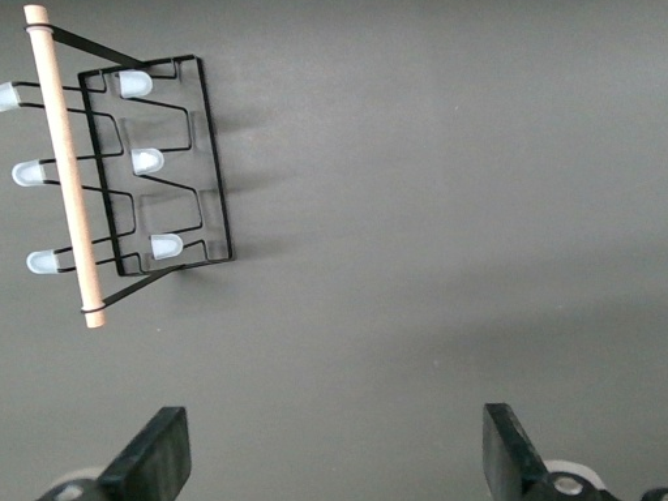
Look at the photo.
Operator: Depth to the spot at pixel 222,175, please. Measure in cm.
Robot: I'd say 57.4 cm.
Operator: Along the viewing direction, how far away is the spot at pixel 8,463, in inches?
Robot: Roughly 25.7 in from the viewpoint.
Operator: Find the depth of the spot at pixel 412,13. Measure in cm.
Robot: It's 53.1 cm away.
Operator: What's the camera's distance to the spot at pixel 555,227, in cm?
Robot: Looks like 55.4 cm.
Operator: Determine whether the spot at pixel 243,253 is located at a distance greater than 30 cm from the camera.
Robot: yes
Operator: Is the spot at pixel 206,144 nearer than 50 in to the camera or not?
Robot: yes
